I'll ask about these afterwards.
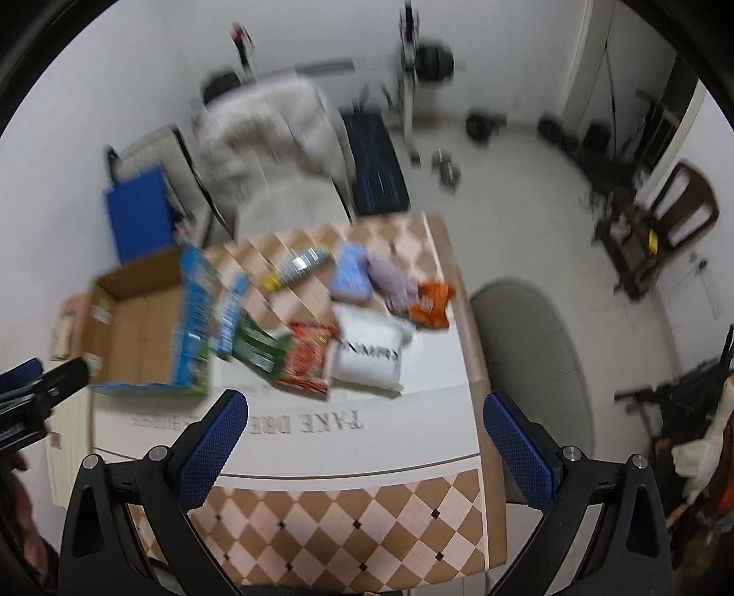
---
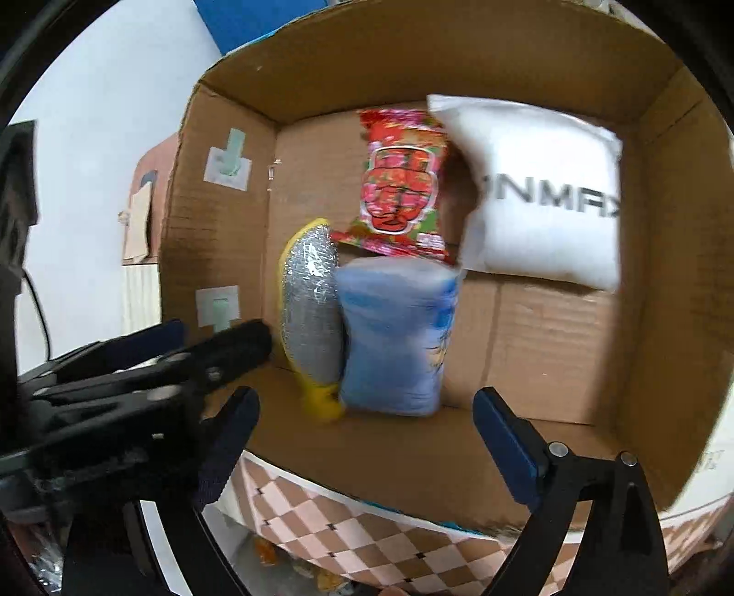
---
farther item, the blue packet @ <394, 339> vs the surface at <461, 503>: blue packet @ <394, 339>
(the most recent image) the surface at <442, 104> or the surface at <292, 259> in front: surface at <442, 104>
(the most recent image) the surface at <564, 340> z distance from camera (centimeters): 17.1
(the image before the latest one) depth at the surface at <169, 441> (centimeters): 39.3
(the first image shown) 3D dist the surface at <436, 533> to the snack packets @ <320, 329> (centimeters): 38.7
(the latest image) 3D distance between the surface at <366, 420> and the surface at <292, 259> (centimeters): 12.0
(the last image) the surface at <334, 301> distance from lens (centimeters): 18.8
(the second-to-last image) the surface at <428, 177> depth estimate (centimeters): 160.6
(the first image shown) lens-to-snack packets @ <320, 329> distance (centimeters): 45.1
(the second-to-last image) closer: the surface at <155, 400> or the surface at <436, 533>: surface at <436, 533>
